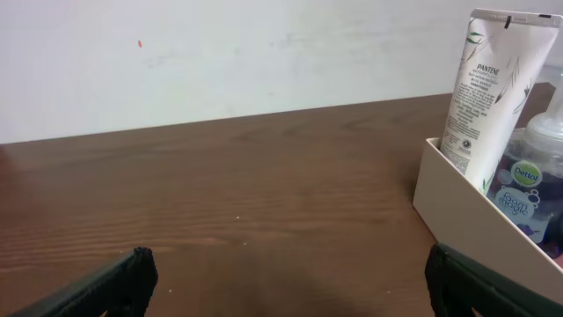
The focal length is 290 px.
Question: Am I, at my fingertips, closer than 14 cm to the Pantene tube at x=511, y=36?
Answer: no

